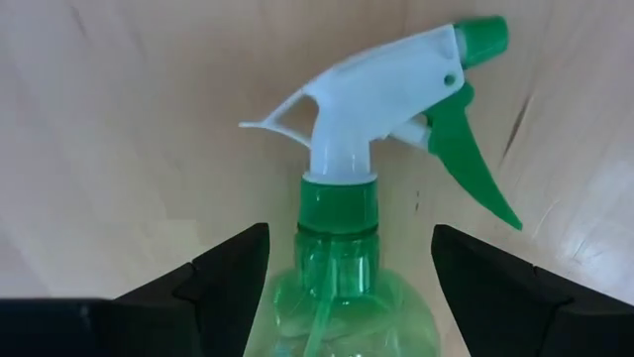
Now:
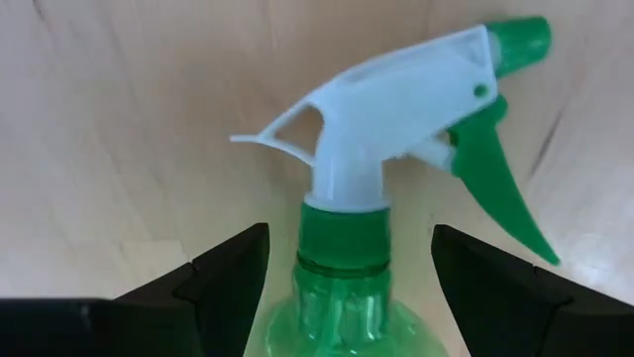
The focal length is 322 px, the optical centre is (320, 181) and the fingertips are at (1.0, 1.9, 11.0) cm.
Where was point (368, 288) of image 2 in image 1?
[358, 249]
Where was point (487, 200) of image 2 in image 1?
[461, 178]
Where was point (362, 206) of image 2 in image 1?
[352, 180]
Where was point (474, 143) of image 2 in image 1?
[446, 124]
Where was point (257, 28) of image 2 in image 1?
[259, 29]
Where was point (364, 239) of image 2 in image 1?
[354, 208]
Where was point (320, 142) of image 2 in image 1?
[315, 126]
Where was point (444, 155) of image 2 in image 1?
[421, 135]
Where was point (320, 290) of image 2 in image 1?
[318, 252]
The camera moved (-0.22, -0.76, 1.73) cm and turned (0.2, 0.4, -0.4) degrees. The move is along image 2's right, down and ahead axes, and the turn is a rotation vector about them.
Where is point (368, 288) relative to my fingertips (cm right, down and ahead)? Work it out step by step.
Same point in image 1: (358, 249)
Lens distortion: small
With the camera's turn undone = (358, 249) rotated by (-0.2, -0.4, 0.4) degrees = (355, 250)
Disparity in y = 250 - 288 = -38 px
Pixels from centre = 250 - 181 = 69 px
Depth = (focal length · move down - pixels from centre · move ahead) / disparity = (322 · (-0.76) - 69 · 1.73) / (-38) = (-244.72 - 119.37) / (-38) = -364.09 / (-38) = 9.6 cm
Right of the camera = (x - centre x) · depth / focal length = (368 - 320) · 9.6 / 322 = 1.4 cm
Down from the camera = (y - centre y) · depth / focal length = (288 - 181) · 9.6 / 322 = 3.2 cm
From the fingertips = (right, down, depth) - fingertips = (1.4, 3.2, 9.6) - (1.0, 1.9, 11.0) = (0.4, 1.3, -1.4) cm
Between the fingers? yes
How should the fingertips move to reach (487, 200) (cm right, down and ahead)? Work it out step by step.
Same point in image 1: (461, 178)
Lens distortion: small
With the camera's turn undone = (461, 178) rotated by (-0.2, -0.4, 0.4) degrees = (458, 180)
Disparity in x = 458 - 487 = -29 px
Pixels from centre = 458 - 320 = 138 px
Depth = (focal length · move right - pixels from centre · move ahead) / disparity = (322 · (-0.22) - 138 · 1.73) / (-29) = (-70.84 - 238.74) / (-29) = -309.58 / (-29) = 10.7 cm
Right of the camera = (x - centre x) · depth / focal length = (487 - 320) · 10.7 / 322 = 5.5 cm
Down from the camera = (y - centre y) · depth / focal length = (200 - 181) · 10.7 / 322 = 0.6 cm
From the fingertips = (right, down, depth) - fingertips = (5.5, 0.6, 10.7) - (1.0, 1.9, 11.0) = (4.5, -1.3, -0.3) cm
Between the fingers? maybe
